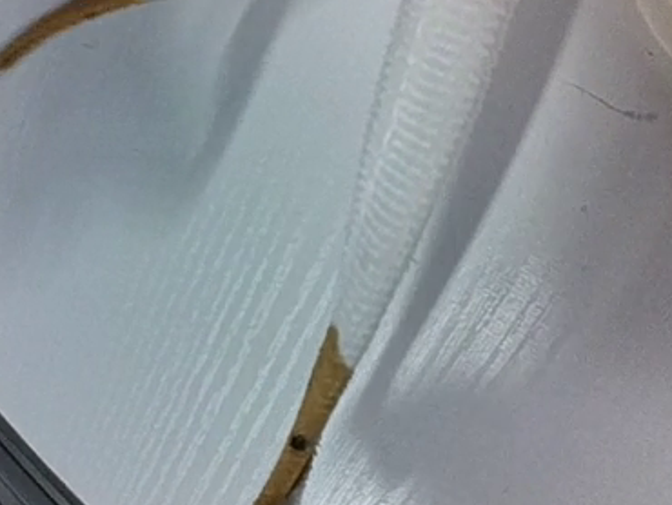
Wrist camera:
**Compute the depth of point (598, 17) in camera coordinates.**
In camera coordinates, point (598, 17) has a depth of 0.103m.

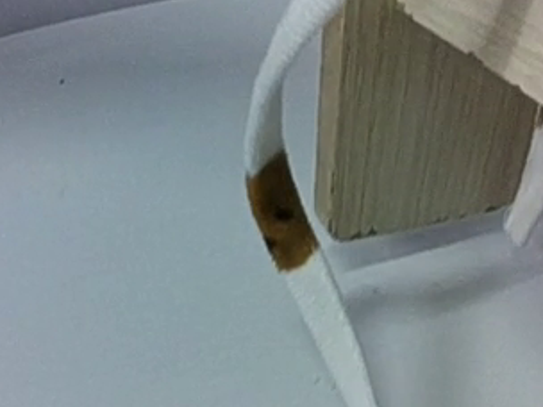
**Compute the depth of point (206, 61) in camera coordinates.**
In camera coordinates, point (206, 61) has a depth of 0.357m.

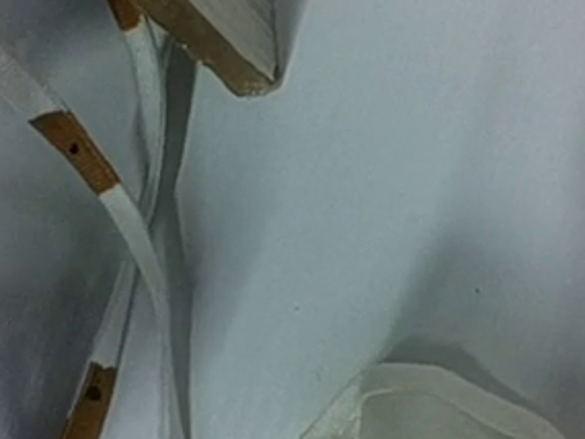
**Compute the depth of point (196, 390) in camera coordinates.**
In camera coordinates, point (196, 390) has a depth of 0.202m.

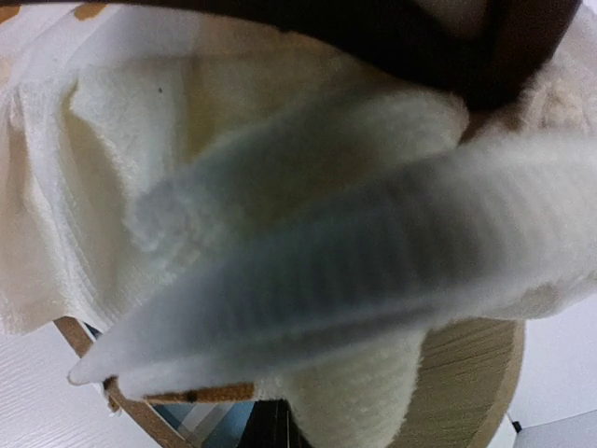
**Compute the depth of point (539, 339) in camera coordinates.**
In camera coordinates, point (539, 339) has a depth of 0.444m.

